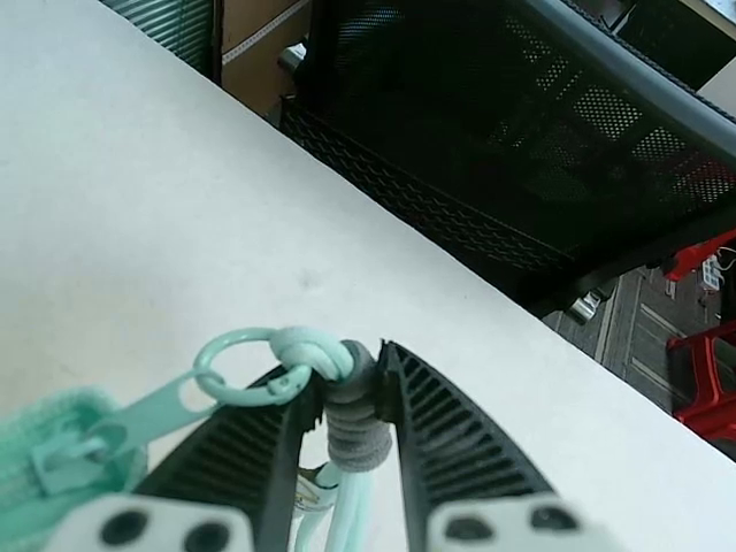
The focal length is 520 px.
Which is the closer of the two, the spot at pixel (630, 442) or the spot at pixel (255, 409)? Answer in a sentence. Weighing the spot at pixel (630, 442) against the spot at pixel (255, 409) for camera distance, the nearer is the spot at pixel (255, 409).
Report the depth value at the spot at pixel (430, 374). I need it in mm. Tell me briefly. The spot at pixel (430, 374) sits 121 mm from the camera.
What's the camera's distance to the spot at pixel (667, 312)? I need it in mm. Answer in a sentence. In this image, the depth of the spot at pixel (667, 312) is roughly 1579 mm.
How far is the spot at pixel (100, 385) from where the picture was taken? I need it in mm. Answer in a sentence. Seen from the camera, the spot at pixel (100, 385) lies at a depth of 277 mm.
